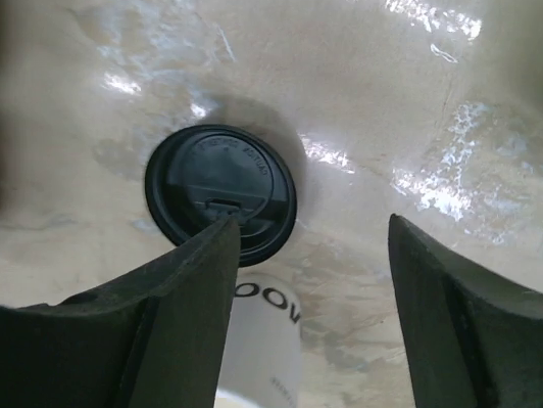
Prompt: Euclidean distance, fingertips → the cup seen at (268, 331)? No need to be exact.
Response: Distance from the fingertips to the cup seen at (268, 331): 11 centimeters.

Prompt: What is the distance between the camera and the lid seen at (221, 191)? No need to be exact.
Response: The depth at the lid seen at (221, 191) is 26 centimeters.

Prompt: Say whether the arm needs to shift left or right to align with the lid seen at (221, 191).
Response: For alignment with the lid seen at (221, 191), the direction of travel is left.

